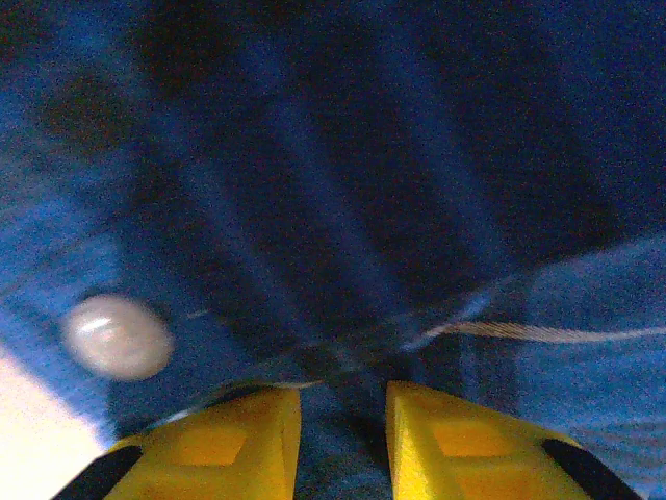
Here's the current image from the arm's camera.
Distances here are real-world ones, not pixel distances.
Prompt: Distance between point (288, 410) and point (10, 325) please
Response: 5.9 cm

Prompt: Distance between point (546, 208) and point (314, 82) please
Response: 5.1 cm

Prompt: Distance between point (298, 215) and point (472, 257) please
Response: 3.7 cm

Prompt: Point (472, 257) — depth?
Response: 8.4 cm

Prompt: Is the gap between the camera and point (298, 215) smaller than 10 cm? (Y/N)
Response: Y

